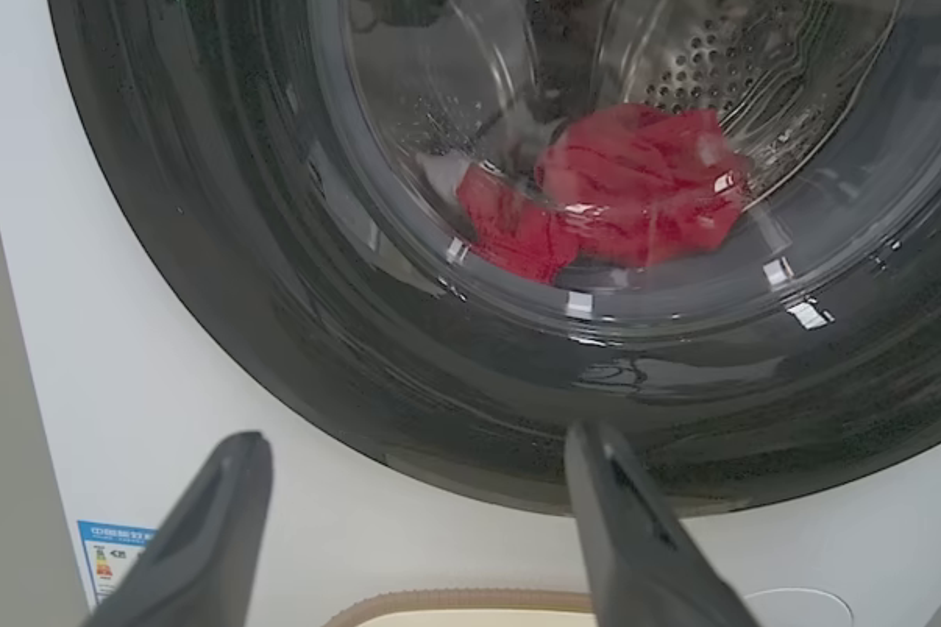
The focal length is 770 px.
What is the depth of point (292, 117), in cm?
32.8
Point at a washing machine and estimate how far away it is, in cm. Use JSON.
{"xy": [674, 103], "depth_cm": 41.0}
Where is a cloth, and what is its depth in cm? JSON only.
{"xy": [640, 173], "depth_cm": 43.0}
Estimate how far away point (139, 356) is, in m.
0.395
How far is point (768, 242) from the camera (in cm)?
39.6
